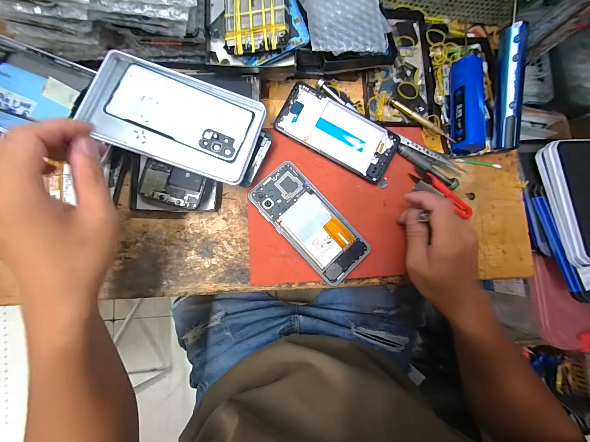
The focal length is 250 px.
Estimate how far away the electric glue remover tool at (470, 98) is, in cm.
35.1
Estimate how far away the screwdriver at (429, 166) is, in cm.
34.0
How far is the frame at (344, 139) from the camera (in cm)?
33.1
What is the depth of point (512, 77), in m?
0.329
